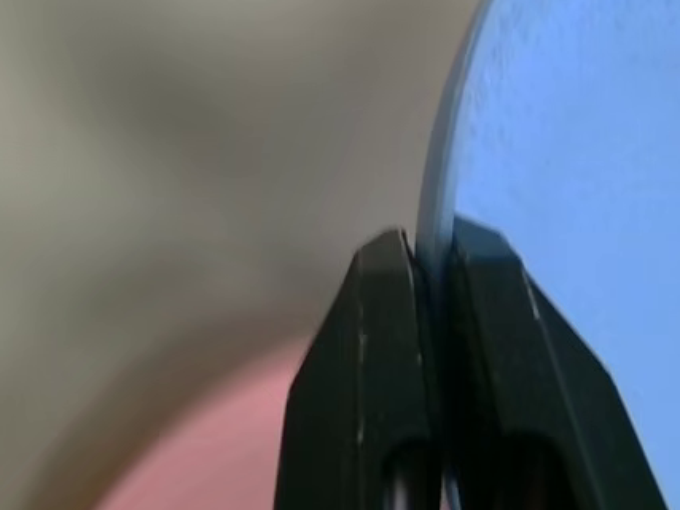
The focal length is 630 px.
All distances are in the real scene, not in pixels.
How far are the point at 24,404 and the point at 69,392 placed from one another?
0.01 meters

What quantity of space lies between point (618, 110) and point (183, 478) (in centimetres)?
13.6

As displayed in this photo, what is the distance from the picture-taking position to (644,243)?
0.14 metres

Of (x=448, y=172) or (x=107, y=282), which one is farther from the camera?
(x=107, y=282)

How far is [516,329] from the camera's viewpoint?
70 mm

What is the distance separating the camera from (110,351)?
16.9cm

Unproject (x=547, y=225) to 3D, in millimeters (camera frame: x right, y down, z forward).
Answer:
(40, -6, 122)

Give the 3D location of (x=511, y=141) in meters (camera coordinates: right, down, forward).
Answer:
(0.033, -0.022, 0.117)

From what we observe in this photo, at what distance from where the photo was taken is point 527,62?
0.12 metres

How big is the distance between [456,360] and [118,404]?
119 mm

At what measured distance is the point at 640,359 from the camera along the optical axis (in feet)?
0.44

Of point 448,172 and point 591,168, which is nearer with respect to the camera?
point 448,172

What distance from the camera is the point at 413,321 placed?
71mm

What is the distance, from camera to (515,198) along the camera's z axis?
11.7cm

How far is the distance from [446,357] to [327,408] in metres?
0.02

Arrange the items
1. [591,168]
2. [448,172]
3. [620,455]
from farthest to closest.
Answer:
[591,168]
[448,172]
[620,455]

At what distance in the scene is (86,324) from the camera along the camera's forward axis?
0.17 meters

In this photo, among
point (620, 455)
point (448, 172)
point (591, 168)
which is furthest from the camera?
point (591, 168)

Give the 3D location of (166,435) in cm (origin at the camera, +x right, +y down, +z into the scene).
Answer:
(-4.2, 4.4, 15.8)

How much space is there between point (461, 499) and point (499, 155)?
0.06 metres

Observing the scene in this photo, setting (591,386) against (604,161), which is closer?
(591,386)

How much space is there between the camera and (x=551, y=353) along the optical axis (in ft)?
0.22

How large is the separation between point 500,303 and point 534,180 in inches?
2.19
